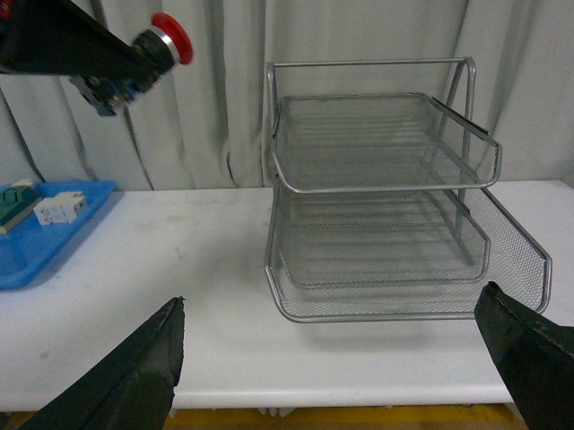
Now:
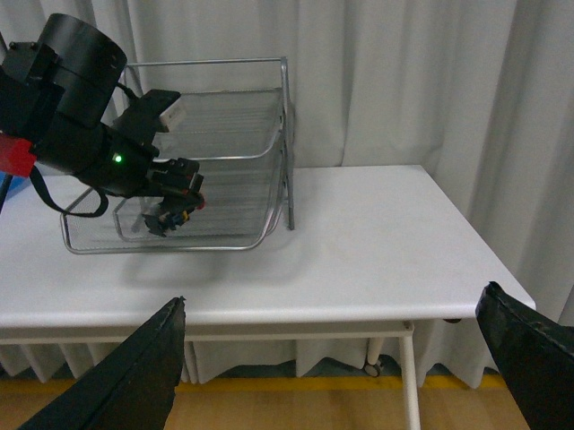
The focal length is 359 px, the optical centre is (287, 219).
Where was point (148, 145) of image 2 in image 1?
moved
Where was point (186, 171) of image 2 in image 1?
moved
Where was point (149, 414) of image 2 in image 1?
on the gripper
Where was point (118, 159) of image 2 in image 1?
moved
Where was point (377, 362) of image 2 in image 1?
hidden
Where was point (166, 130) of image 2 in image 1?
moved
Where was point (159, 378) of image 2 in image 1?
on the gripper
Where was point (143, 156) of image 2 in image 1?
moved
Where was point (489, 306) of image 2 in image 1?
on the gripper
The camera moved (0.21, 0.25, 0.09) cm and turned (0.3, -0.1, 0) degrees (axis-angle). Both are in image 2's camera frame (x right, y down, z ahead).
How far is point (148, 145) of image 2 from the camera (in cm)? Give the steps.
Same point in image 1: it moved, so can't triangulate
Depth ≈ 34.6 cm
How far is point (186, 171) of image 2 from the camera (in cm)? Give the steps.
Same point in image 1: it moved, so can't triangulate
Depth ≈ 37.7 cm
